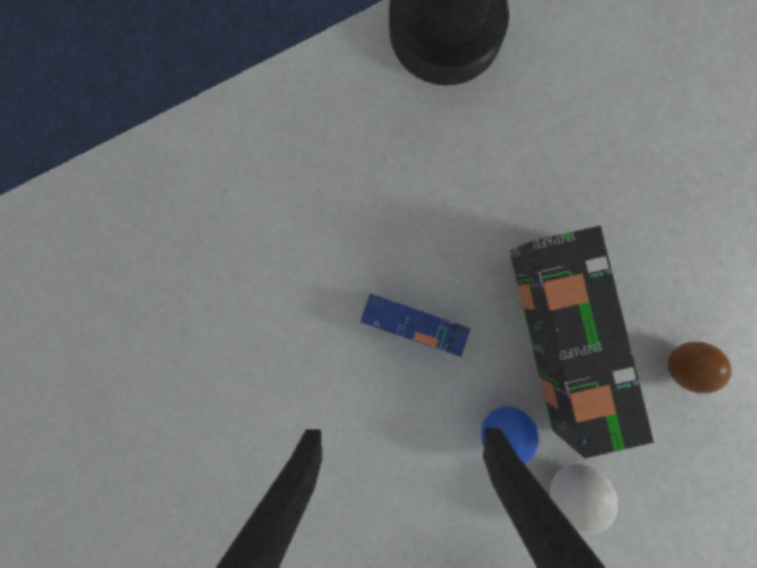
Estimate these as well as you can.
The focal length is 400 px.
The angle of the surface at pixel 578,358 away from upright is 90 degrees.
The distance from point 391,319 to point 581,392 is 13 cm.
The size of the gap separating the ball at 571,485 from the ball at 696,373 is 8 cm.
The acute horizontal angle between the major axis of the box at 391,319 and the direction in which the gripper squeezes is 19 degrees.
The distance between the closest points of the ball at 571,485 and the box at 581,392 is 2 cm.
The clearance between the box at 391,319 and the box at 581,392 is 5 cm.
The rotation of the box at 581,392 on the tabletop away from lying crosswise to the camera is 77 degrees.
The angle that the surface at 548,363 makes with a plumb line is 0 degrees.
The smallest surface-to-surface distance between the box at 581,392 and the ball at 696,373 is 4 cm.
